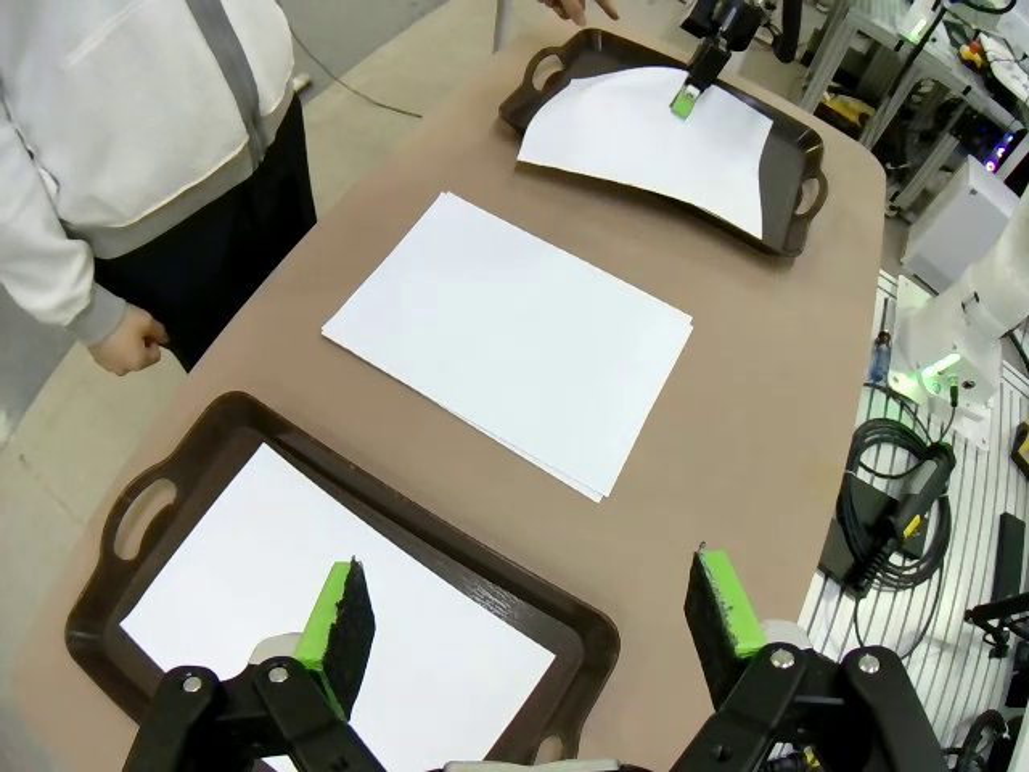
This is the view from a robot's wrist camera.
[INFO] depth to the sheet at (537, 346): 54 cm
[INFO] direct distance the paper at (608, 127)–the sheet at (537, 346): 31 cm
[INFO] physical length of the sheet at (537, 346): 29 cm
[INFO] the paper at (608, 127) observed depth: 64 cm
